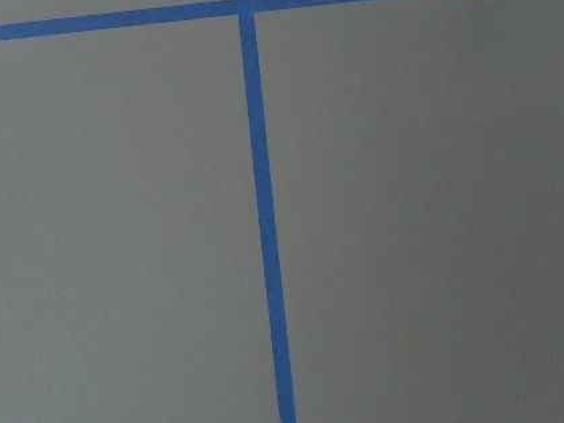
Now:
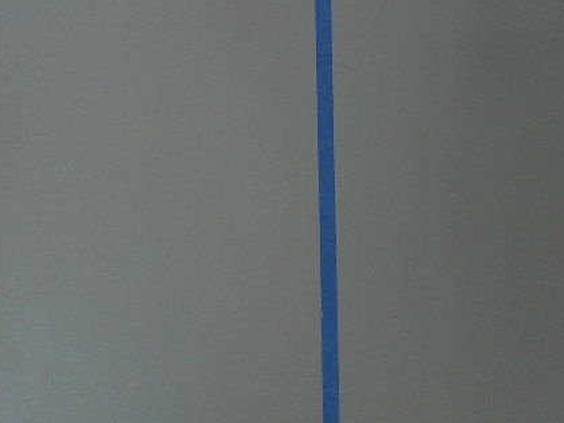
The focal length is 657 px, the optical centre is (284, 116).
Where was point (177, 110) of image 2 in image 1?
[118, 226]
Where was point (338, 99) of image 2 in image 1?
[277, 203]
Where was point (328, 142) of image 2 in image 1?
[272, 247]
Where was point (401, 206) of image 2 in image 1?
[349, 306]
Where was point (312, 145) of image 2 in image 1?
[256, 251]
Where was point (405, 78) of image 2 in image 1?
[342, 176]
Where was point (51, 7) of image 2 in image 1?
out of view
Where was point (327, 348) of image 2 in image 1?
out of view
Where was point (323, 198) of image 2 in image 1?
[271, 304]
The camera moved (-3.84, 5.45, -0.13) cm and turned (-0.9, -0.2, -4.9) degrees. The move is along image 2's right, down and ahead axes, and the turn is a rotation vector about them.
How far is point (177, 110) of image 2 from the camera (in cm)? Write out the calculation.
Same point in image 1: (118, 226)
Lens distortion: small
Corrected for the turn = (118, 226) rotated by (0.9, 0.2, 4.9) degrees = (113, 201)
Shift in y = 201 - 110 = 91 px
Pixels from centre = 201 - 116 = 85 px
Depth = (focal length * move down - pixels from centre * move ahead) / shift = (657 * 5.45 - 85 * (-0.13)) / 91 = (3580.65 - (-11.05)) / 91 = 3591.7 / 91 = 39.5 cm
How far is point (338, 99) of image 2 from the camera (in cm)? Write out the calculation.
Same point in image 1: (277, 203)
Lens distortion: small
Corrected for the turn = (277, 203) rotated by (0.9, 0.2, 4.9) degrees = (272, 192)
Shift in y = 192 - 99 = 93 px
Pixels from centre = 192 - 116 = 76 px
Depth = (focal length * move down - pixels from centre * move ahead) / shift = (657 * 5.45 - 76 * (-0.13)) / 93 = (3580.65 - (-9.88)) / 93 = 3590.53 / 93 = 38.6 cm
